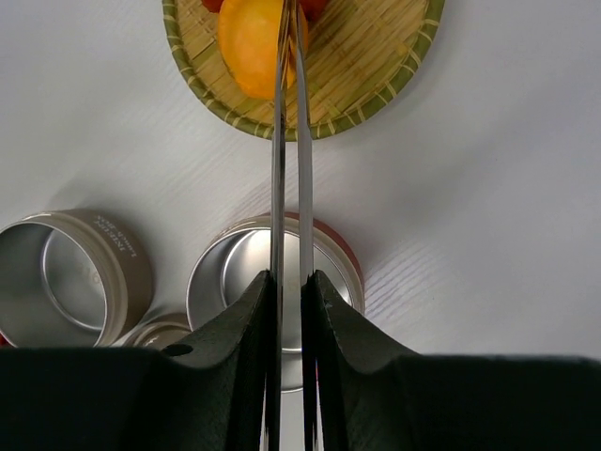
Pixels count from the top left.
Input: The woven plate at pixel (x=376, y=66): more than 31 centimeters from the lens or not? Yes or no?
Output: No.
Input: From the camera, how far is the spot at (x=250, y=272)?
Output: 10.9 inches.
